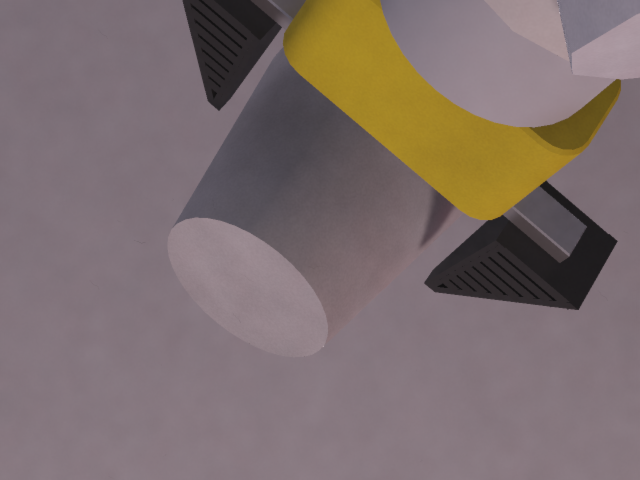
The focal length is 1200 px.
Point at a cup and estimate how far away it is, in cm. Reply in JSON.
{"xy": [300, 220], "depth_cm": 37.4}
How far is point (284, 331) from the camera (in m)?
0.400
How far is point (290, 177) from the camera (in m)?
0.379
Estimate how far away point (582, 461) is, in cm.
120.5
